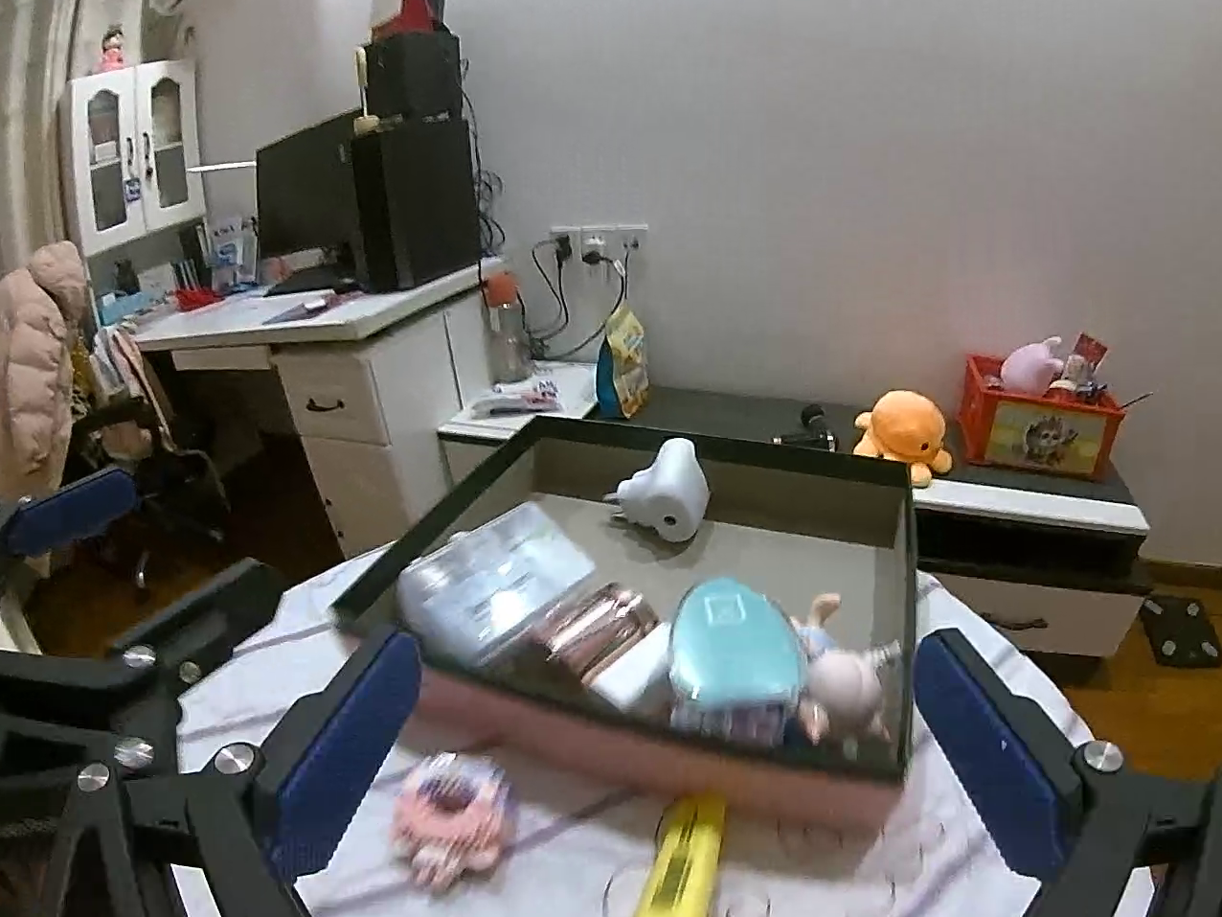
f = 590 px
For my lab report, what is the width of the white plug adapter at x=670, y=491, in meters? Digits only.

0.057

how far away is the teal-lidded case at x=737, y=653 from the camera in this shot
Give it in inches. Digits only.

8.7

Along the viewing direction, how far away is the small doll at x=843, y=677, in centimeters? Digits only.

22.4

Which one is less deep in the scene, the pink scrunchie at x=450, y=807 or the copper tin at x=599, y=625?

pink scrunchie

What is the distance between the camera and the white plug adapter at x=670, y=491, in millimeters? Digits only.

369

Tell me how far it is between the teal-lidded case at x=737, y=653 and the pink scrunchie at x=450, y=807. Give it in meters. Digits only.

0.139

